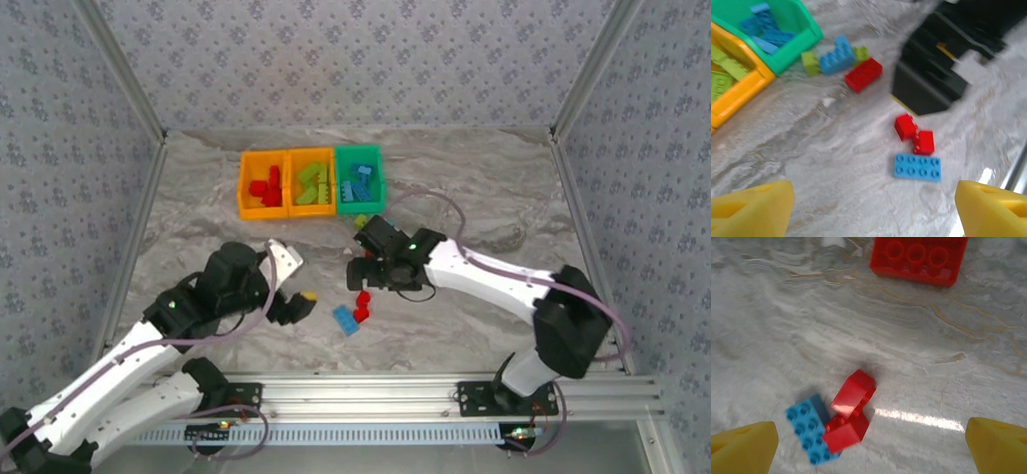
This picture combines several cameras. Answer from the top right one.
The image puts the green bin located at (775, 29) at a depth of 39 cm.
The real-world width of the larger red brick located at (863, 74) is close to 4 cm.
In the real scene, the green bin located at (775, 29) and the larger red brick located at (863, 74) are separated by 21 cm, point to point.
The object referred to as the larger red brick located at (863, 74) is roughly 7 cm long.
